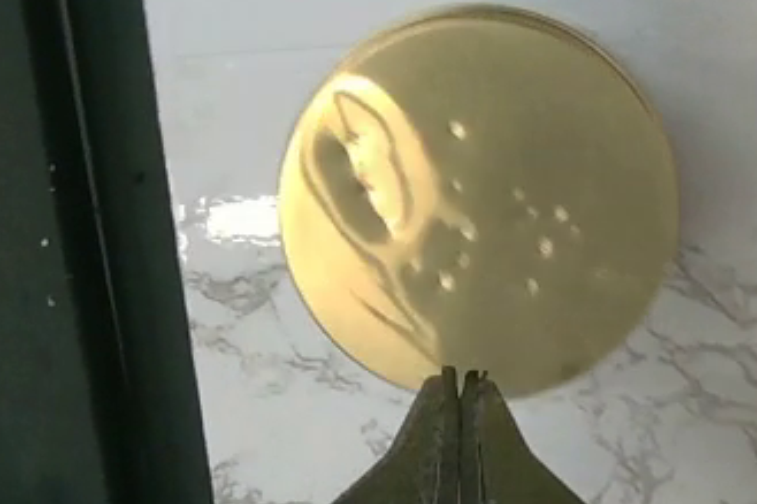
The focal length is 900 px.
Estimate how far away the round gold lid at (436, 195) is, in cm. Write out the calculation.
Actual span ≈ 8.2 cm
Endpoints: (280, 182), (679, 216)
Span in pixels = √((679 − 280)² + (216 − 182)²) = 400 px
Distance from the camera = focal length × actual span / span in pixels = 900 × 8.2 / 400 = 18.4 cm
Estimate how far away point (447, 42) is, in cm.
17.5
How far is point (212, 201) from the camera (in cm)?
27.6
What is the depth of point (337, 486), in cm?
29.4
